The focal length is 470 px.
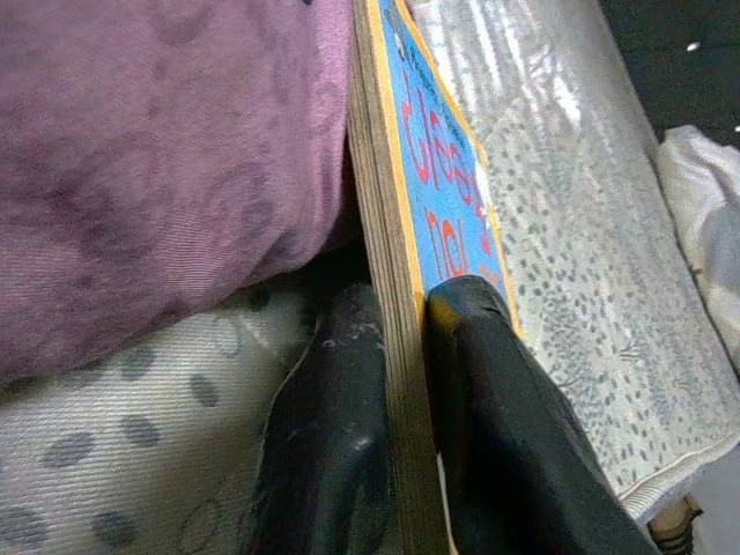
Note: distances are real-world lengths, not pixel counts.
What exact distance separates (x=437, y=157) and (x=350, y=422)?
11.2cm

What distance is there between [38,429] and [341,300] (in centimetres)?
5.4

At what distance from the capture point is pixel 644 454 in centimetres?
30.2

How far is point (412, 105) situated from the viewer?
139 millimetres

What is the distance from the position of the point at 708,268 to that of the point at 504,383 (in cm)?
90.7

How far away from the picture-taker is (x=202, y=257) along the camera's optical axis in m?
0.066

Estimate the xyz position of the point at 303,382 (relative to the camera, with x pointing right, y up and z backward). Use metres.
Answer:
(-0.010, -0.016, -0.070)

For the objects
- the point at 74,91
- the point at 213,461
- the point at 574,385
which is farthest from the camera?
the point at 574,385

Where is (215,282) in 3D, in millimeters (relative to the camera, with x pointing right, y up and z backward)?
(-24, -1, -71)

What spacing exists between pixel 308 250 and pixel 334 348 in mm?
32

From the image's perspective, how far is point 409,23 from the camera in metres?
0.167

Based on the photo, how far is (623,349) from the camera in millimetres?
346

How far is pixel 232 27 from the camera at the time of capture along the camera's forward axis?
0.201ft

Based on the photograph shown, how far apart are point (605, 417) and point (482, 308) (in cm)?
23.8

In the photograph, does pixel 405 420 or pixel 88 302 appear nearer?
pixel 88 302

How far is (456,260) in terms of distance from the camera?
0.133 metres

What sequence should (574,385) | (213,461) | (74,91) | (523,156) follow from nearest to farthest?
(74,91) < (213,461) < (574,385) < (523,156)

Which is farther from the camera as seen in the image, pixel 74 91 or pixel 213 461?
pixel 213 461

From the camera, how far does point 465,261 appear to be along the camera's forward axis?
142 mm

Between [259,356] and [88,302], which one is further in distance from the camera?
[259,356]

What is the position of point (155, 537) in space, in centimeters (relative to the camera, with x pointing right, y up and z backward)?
(-3.8, -4.5, -8.1)

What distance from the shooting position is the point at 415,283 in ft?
0.304
